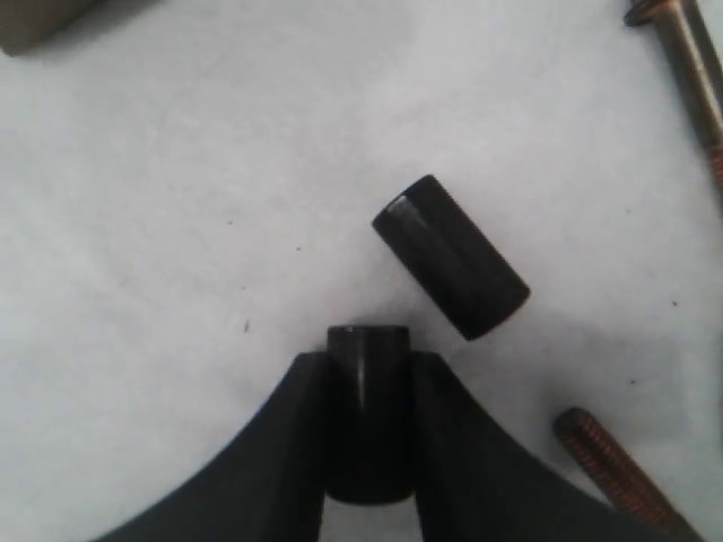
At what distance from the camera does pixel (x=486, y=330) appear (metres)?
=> 0.105 m.
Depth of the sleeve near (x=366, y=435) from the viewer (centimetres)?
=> 10.3 cm.
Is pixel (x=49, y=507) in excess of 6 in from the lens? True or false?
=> False.
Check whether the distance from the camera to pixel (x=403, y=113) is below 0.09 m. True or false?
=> False.
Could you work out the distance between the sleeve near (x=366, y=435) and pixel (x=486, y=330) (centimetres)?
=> 2.9 cm.
